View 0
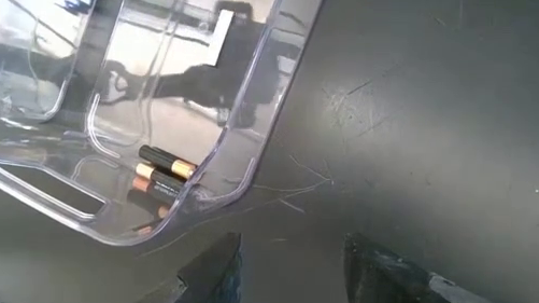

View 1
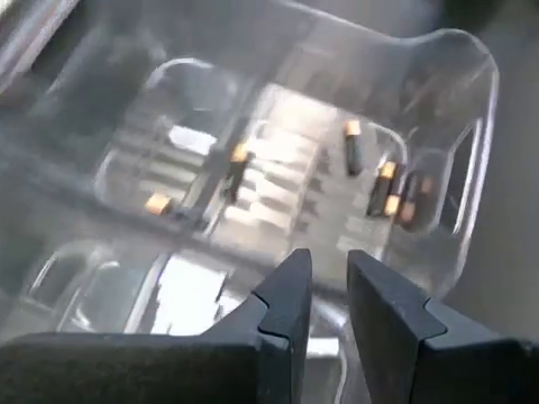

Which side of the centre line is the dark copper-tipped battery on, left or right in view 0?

left

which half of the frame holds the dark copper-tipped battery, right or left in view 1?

right

